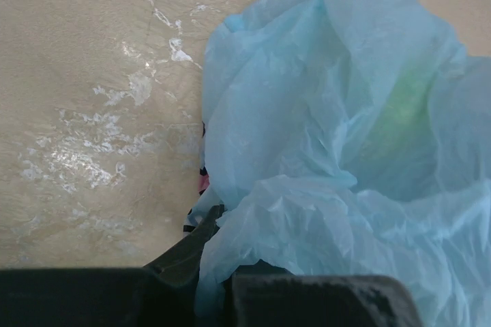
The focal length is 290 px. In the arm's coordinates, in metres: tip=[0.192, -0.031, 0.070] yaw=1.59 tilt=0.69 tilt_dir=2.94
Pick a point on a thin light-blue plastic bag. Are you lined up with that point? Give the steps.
Thin light-blue plastic bag: pixel (365, 122)
Where the gripper would land if lowered vertically: (212, 185)
Gap right in the image: about 0.103 m
Gap up in the image: about 0.045 m
Image right, in the arm's axes = (cos(yaw), sin(yaw)) = (cos(1.59), sin(1.59)) = (-0.019, 1.000)
Image up, in the arm's axes = (-sin(yaw), cos(yaw)) = (-1.000, -0.019)
Move = gap right * image right + gap up * image up = 0.103 * (-0.019, 1.000) + 0.045 * (-1.000, -0.019) = (-0.047, 0.102) m
Goal = tip + move = (0.192, -0.031) + (-0.047, 0.102) = (0.145, 0.071) m
Distance to move = sqrt((-0.047)^2 + 0.102^2) = 0.112 m
Lined up (within 0.02 m)? 0.112 >= 0.02, so no
